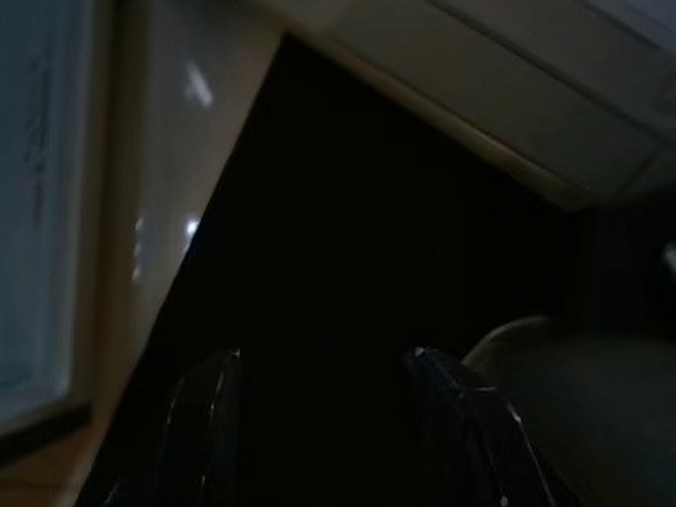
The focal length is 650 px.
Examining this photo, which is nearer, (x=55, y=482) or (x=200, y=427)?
(x=200, y=427)

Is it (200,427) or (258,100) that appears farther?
(258,100)

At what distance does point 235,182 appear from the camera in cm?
62.9

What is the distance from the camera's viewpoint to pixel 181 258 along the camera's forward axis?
24.46 inches

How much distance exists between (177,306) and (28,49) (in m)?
0.264

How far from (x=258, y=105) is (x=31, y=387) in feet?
1.105

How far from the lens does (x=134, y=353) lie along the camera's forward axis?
1.998ft

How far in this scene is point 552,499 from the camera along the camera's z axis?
72mm

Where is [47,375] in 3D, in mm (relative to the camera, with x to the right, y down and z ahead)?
(-248, 104, 520)

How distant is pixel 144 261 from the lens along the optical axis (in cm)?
61.9

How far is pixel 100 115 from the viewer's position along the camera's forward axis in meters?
0.581

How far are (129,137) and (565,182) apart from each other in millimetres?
418

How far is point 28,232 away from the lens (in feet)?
1.617

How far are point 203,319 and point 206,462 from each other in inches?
21.99

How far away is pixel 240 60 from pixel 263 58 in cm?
2.3

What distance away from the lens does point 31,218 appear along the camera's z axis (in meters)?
0.494

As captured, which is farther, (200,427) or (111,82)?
(111,82)

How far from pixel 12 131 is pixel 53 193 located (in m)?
0.078

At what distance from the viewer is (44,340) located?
1.717 ft

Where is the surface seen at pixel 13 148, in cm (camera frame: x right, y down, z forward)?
(-24.2, -7.9, 46.1)

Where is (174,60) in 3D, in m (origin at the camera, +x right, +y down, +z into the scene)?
(-0.163, -0.193, 0.638)
